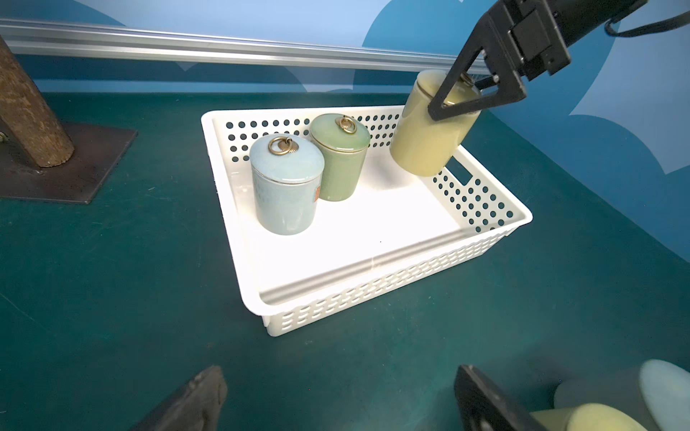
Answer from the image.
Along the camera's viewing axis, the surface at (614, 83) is 494 millimetres out.
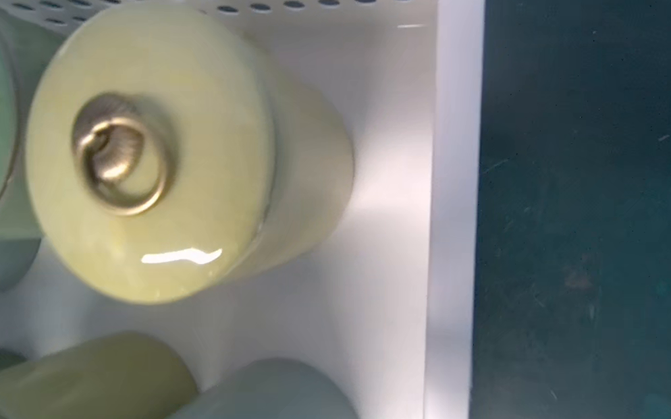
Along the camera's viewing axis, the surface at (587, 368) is 173 millimetres out.
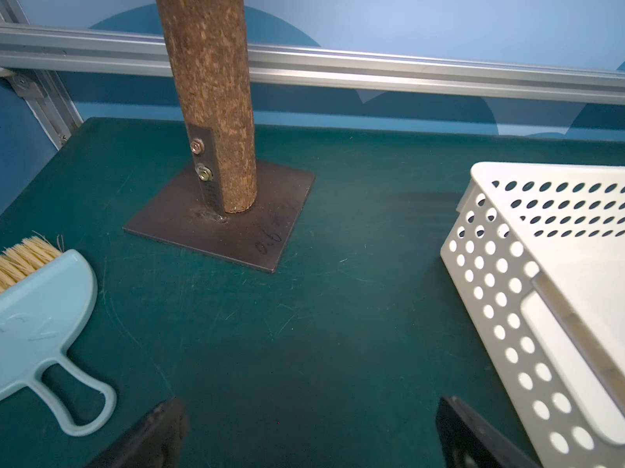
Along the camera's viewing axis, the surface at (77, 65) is 293 millimetres out.
